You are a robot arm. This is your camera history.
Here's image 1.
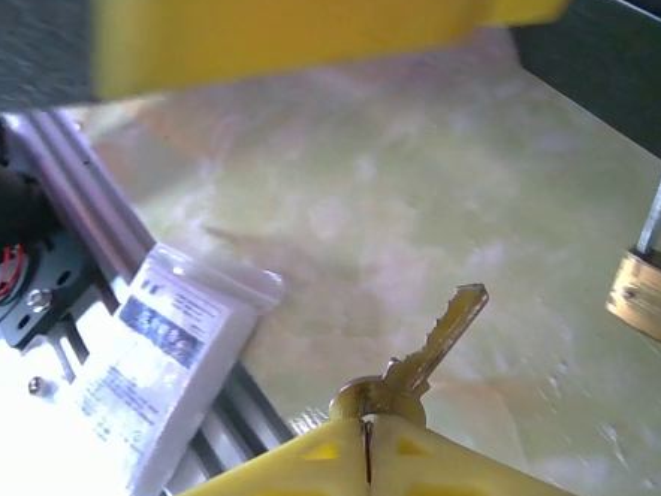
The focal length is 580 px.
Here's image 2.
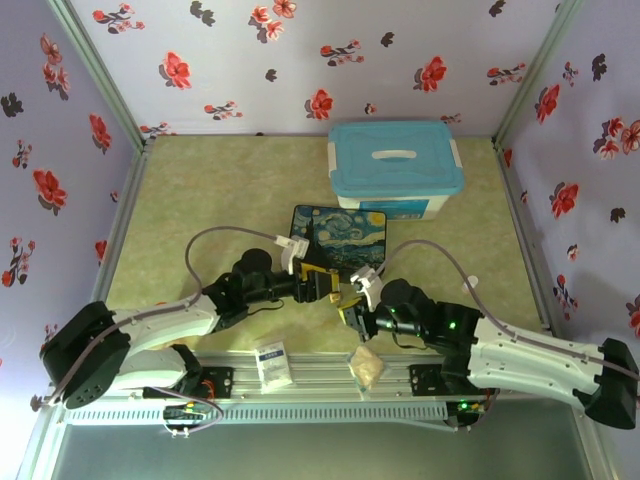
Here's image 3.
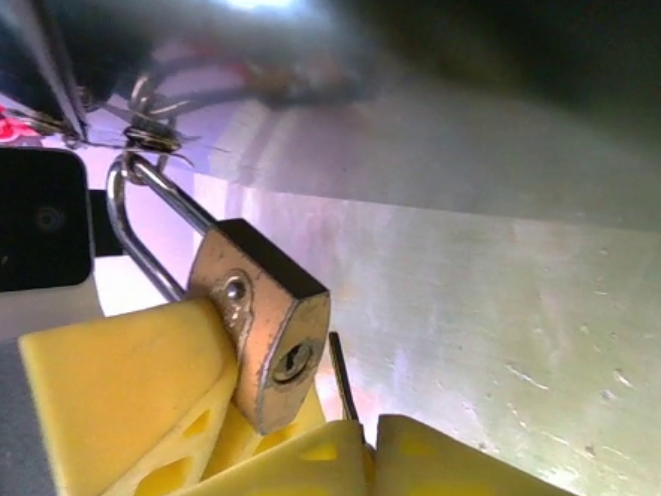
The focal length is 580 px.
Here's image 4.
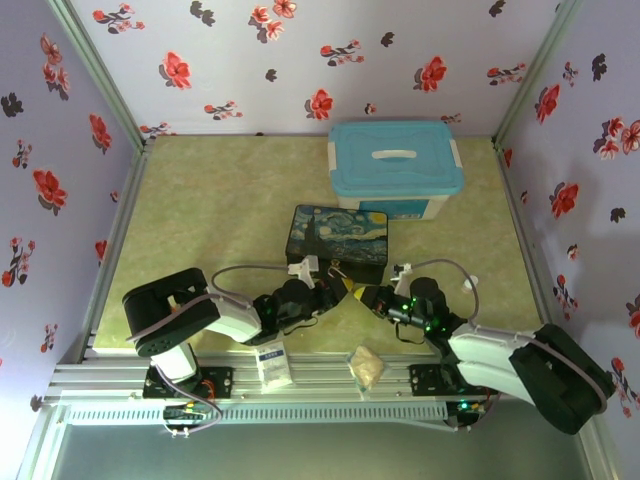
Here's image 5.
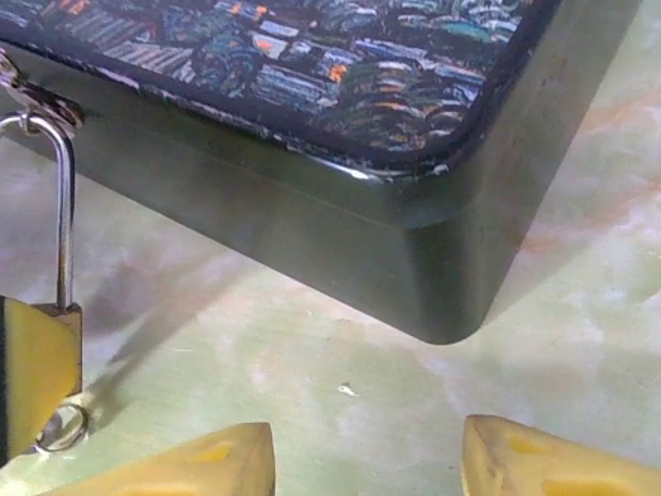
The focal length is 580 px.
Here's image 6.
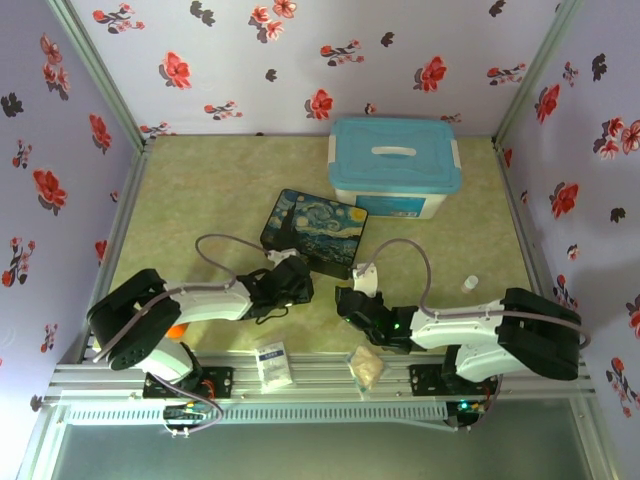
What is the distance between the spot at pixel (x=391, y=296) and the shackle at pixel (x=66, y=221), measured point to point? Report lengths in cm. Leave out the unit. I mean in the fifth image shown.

9.4

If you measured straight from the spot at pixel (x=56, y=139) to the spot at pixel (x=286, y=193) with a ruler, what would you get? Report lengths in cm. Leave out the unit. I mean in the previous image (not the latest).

7.7

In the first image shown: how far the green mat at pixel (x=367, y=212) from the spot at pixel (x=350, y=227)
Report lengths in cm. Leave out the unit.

1.1

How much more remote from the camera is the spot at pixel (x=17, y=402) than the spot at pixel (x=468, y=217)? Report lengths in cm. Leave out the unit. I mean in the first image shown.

9.3

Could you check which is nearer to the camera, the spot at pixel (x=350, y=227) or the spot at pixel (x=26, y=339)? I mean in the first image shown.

spot at pixel (x=350, y=227)

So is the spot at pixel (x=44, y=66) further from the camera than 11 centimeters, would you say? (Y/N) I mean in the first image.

N

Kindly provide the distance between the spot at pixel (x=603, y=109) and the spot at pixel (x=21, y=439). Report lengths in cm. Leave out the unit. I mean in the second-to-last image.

18.6

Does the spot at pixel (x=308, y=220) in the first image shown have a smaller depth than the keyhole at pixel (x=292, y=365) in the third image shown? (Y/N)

N

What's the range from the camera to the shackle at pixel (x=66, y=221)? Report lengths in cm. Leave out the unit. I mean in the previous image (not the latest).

16.6

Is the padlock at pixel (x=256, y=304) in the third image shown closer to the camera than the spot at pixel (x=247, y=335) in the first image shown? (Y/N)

Y

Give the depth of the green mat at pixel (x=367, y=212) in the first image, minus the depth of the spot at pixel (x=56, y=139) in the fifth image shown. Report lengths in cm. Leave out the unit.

12.3

